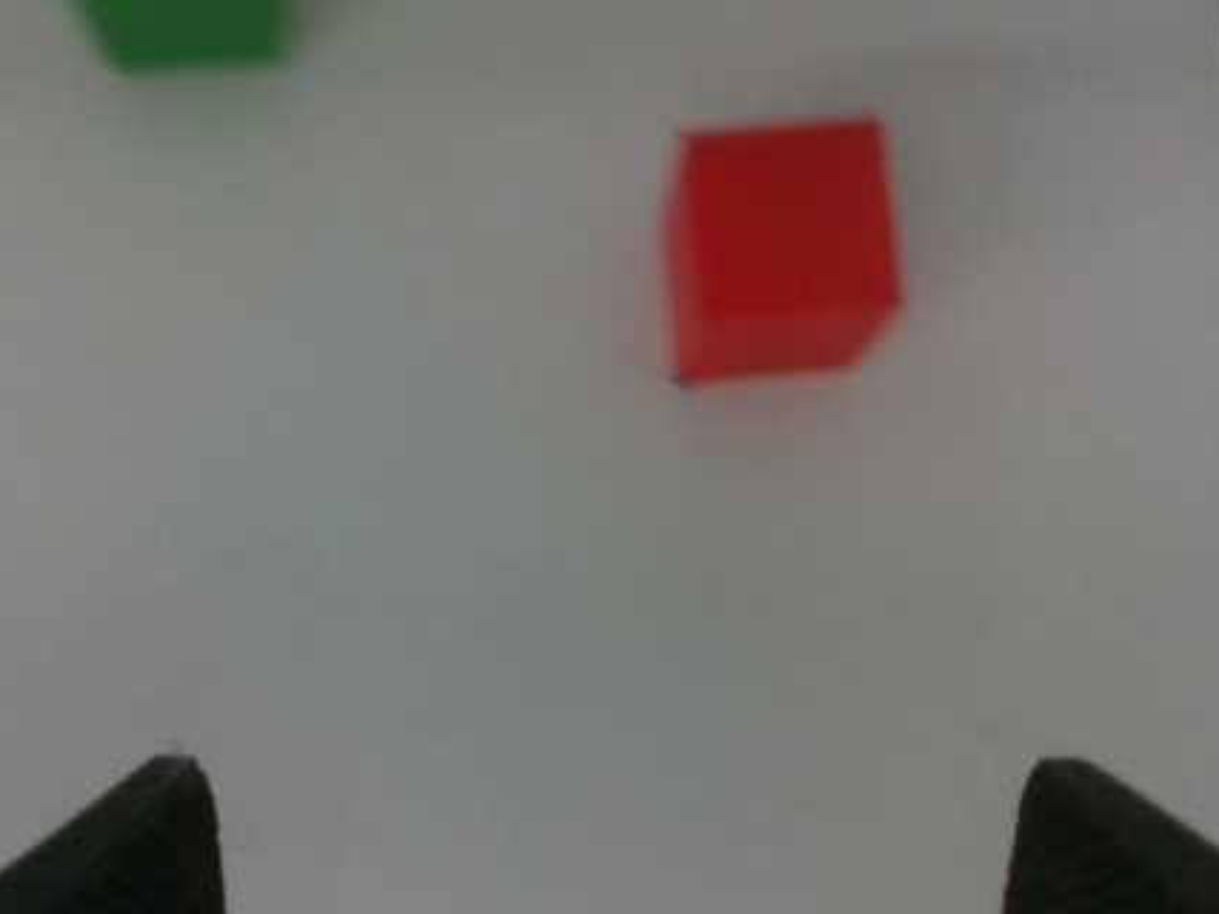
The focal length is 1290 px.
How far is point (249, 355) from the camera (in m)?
0.353
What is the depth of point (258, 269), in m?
0.358
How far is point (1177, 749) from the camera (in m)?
0.343
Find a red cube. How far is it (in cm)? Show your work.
Pixel: (777, 249)
Endpoints: (771, 126), (790, 371)
Size in the image = sqrt((790 - 771)^2 + (371 - 126)^2) = 246 px
Real size ≈ 6.3 cm
Depth = focal length * real size / size in the image = 1290 * 6.3 / 246 = 33.0 cm
